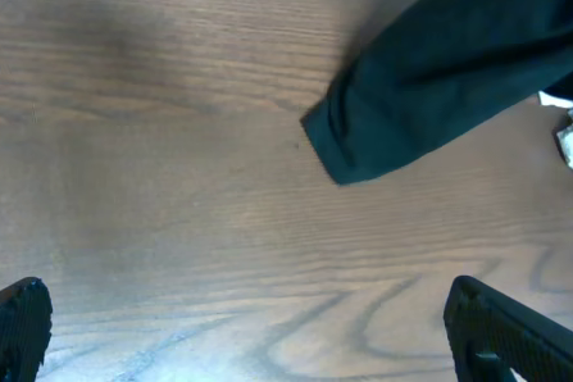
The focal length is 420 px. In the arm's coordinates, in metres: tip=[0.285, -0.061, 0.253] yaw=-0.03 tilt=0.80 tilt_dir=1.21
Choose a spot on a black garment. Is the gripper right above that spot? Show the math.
Black garment: pixel (528, 24)
Spot straight below the gripper: (136, 281)
Offset right in the picture ≈ 0.235 m
Offset up in the picture ≈ 0.173 m
Picture right, in the arm's axes = (cos(yaw), sin(yaw)) = (cos(-0.03), sin(-0.03)) = (1.000, -0.030)
Picture up, in the arm's axes = (-sin(yaw), cos(yaw)) = (0.030, 1.000)
Move = offset right * picture right + offset up * picture up = 0.235 * (1.000, -0.030) + 0.173 * (0.030, 1.000) = (0.240, 0.166) m
Goal = tip + move = (0.285, -0.061) + (0.240, 0.166) = (0.525, 0.105) m
Distance to move = sqrt(0.240^2 + 0.166^2) = 0.292 m
Lined up (within 0.02 m)? 0.292 >= 0.02, so no
